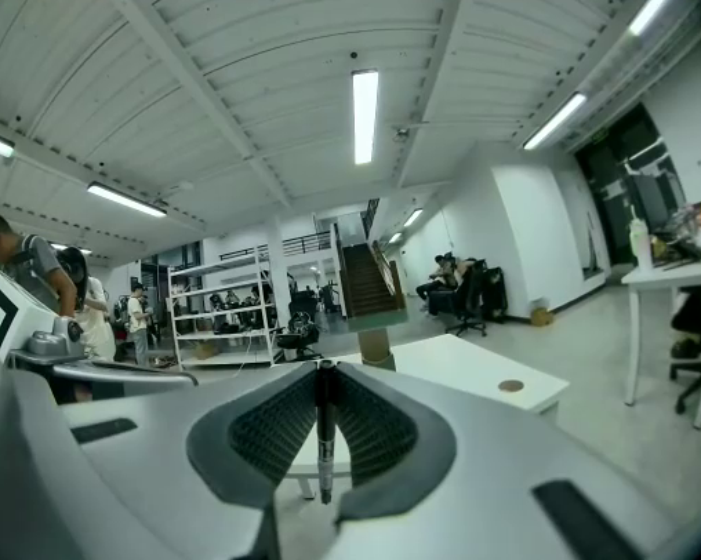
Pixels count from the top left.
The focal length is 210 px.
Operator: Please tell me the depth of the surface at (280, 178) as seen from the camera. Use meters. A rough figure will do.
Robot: 2.9
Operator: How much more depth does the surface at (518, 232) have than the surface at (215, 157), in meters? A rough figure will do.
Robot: 0.6
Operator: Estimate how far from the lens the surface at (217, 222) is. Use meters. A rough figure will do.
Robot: 3.6
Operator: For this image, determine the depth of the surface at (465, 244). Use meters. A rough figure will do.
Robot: 4.0
